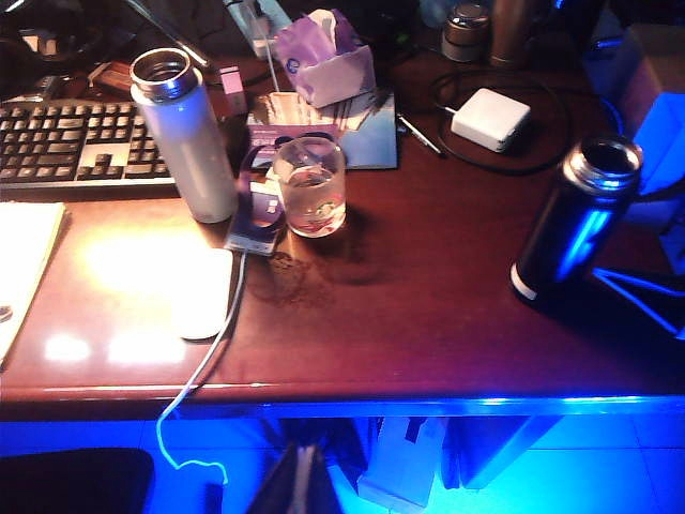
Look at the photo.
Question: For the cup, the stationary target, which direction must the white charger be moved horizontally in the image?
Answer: left

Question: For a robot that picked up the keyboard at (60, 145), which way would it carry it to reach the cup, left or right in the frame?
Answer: right

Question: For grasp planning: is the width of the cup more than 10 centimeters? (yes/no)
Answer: no

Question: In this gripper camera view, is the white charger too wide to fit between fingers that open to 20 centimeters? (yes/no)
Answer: no

